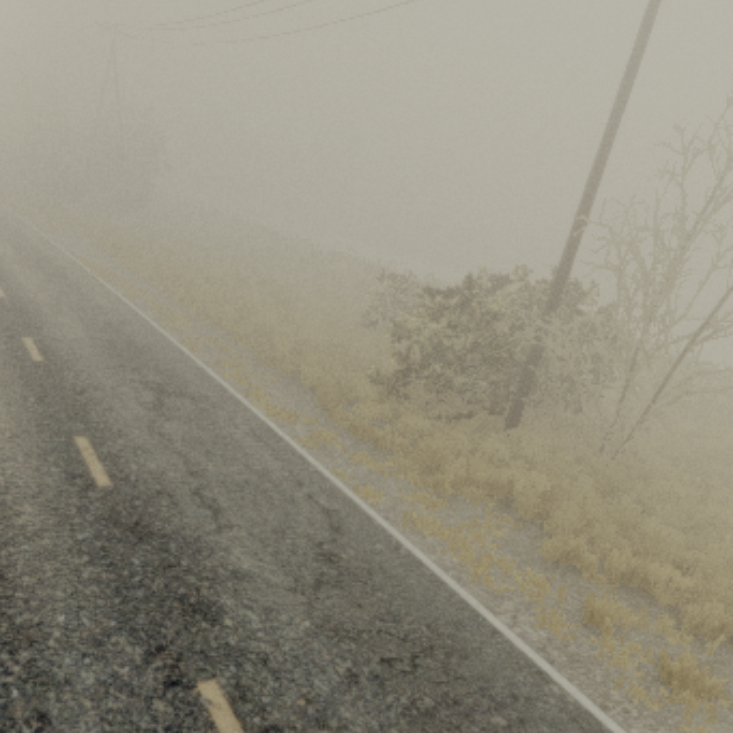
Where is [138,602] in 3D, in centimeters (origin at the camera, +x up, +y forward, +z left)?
(-224, 638, 219)

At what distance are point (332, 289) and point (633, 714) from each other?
26002mm

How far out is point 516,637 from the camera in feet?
25.8

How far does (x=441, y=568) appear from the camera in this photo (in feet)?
29.4

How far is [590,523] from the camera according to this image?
12077 mm

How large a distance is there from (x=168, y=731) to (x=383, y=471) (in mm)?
6972

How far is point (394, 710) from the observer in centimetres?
604

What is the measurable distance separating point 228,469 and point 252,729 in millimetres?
4816

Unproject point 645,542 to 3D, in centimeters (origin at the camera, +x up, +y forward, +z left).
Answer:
(-277, 1167, -432)

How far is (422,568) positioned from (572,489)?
215 inches

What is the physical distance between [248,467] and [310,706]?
472 cm

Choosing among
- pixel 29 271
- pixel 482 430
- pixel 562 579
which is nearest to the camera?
pixel 562 579

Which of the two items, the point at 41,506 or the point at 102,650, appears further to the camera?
the point at 41,506

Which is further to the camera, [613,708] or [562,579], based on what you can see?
[562,579]

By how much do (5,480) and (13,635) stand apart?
2.82 m

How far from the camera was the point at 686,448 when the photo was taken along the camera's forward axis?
706 inches

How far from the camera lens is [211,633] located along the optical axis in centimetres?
627

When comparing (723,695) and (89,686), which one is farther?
(723,695)

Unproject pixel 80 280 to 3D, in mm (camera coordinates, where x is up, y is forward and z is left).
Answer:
(2677, 20315, 8934)

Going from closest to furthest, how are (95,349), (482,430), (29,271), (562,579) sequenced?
1. (562,579)
2. (95,349)
3. (482,430)
4. (29,271)

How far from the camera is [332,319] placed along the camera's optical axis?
22679 mm

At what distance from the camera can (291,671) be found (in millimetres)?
6106

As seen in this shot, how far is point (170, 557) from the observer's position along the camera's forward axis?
285 inches
